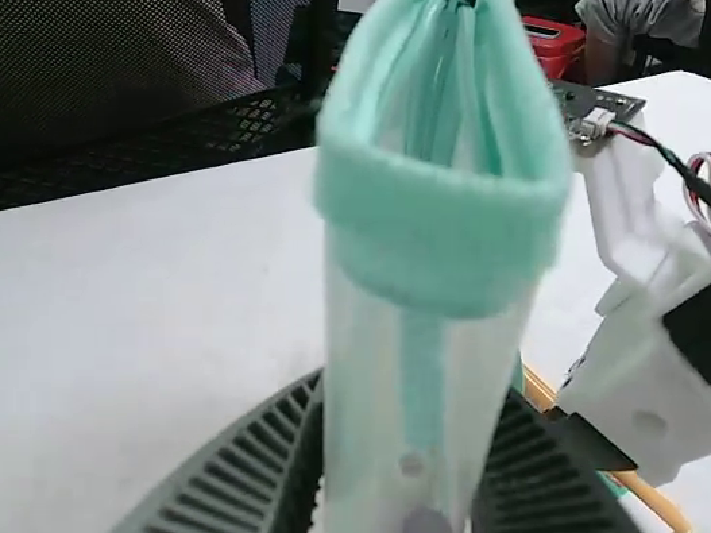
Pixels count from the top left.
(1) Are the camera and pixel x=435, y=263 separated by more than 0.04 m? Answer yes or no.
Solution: yes
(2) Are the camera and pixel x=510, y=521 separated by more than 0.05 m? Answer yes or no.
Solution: yes
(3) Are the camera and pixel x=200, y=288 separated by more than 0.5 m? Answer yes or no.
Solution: no
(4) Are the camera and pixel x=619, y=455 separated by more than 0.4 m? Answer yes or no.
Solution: no
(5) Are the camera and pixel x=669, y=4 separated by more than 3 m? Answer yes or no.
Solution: no
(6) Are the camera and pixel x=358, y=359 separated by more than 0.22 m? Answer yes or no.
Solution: no
